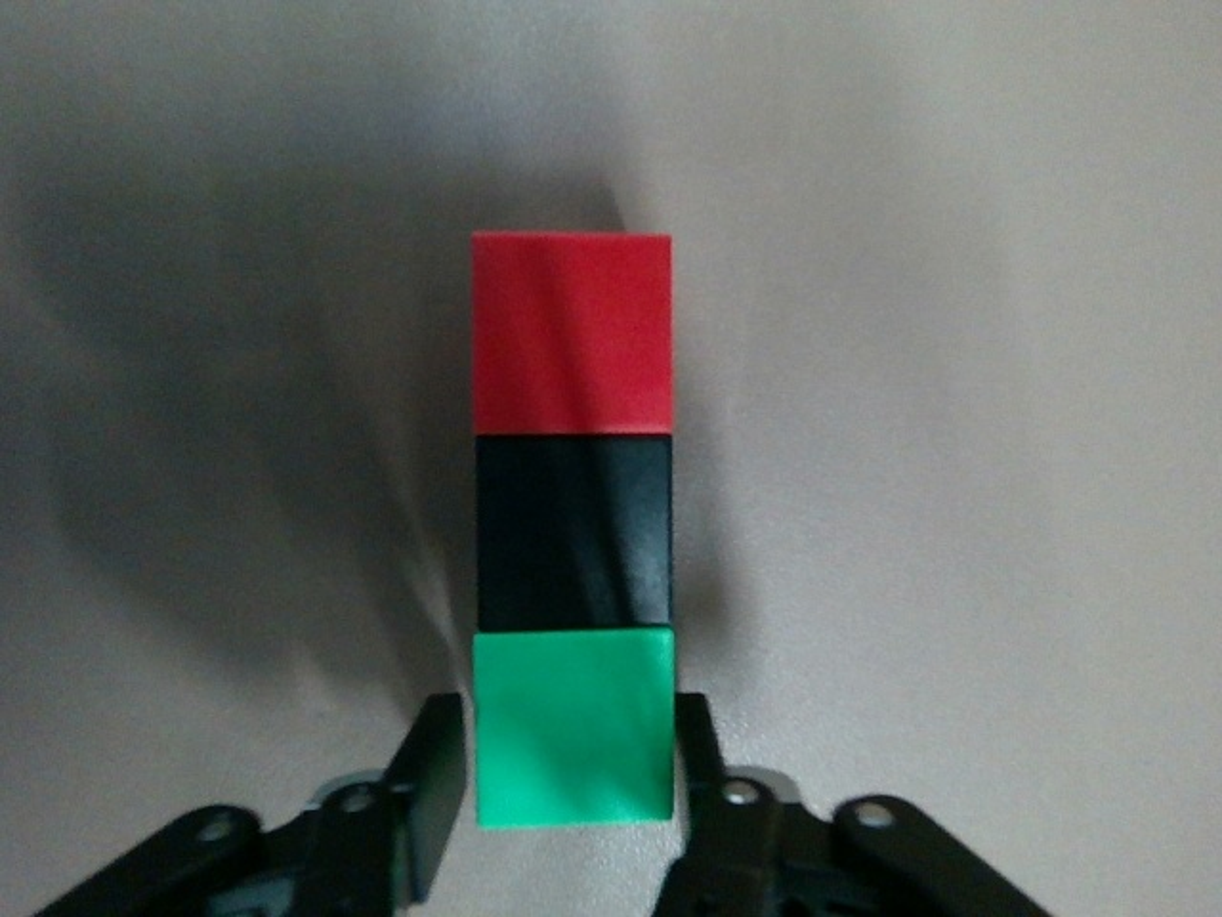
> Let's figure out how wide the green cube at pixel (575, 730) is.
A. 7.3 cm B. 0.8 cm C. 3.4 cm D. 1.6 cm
C. 3.4 cm
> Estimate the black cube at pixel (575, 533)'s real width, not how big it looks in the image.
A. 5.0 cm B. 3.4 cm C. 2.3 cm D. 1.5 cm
B. 3.4 cm
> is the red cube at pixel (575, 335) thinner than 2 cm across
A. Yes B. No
B. No
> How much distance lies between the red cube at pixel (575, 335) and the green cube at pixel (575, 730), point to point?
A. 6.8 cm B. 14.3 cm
A. 6.8 cm
